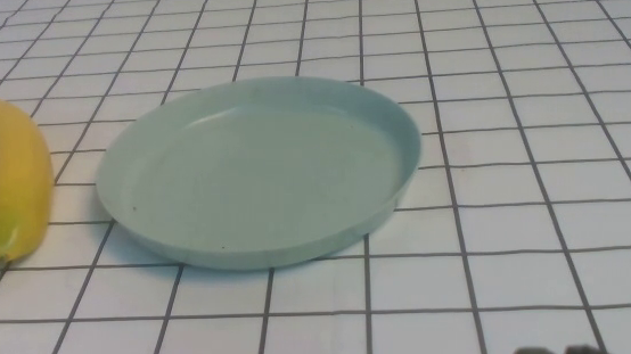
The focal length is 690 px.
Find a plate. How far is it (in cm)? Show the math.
Pixel: (264, 172)
Edge pixels: (99, 195), (420, 152)
Span in pixels = √((420 - 99)² + (195 - 152)²) = 324 px
Real span ≈ 18.4 cm
Depth = focal length · real span / span in pixels = 690 · 18.4 / 324 = 39.2 cm
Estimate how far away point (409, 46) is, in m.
0.549
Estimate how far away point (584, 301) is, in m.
0.320
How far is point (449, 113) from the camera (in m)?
0.463
